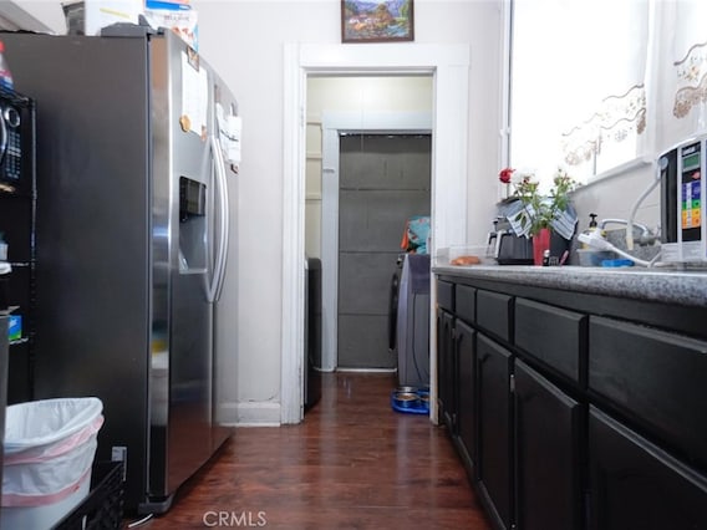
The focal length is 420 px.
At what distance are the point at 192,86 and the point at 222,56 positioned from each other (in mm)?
995

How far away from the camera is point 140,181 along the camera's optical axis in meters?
1.52

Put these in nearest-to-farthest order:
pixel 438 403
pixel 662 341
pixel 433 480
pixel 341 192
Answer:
pixel 662 341 → pixel 433 480 → pixel 438 403 → pixel 341 192

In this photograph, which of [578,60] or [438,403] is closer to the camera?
[578,60]

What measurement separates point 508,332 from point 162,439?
1262 mm

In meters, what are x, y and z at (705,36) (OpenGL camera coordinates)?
(0.95, 0.62, -1.13)

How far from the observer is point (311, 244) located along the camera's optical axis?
145 inches

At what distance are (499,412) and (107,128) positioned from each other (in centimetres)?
162

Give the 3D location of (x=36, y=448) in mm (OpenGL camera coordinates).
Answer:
(-845, -490, -1133)

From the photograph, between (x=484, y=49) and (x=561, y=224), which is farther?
(x=484, y=49)

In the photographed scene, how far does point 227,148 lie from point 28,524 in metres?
1.57

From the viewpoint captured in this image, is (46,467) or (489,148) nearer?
(46,467)

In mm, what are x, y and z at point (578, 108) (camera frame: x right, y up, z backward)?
(1003, 696, -1865)

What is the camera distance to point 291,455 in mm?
2041

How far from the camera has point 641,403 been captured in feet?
1.88

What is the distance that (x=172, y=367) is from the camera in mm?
1575

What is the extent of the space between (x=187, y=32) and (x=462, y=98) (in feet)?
5.01

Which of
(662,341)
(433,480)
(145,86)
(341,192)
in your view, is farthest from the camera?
(341,192)

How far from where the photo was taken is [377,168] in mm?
3752

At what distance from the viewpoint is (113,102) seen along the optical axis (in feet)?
4.98

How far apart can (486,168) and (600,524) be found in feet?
7.11

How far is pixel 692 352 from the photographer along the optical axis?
0.48m

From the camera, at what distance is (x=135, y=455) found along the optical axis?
1512 mm
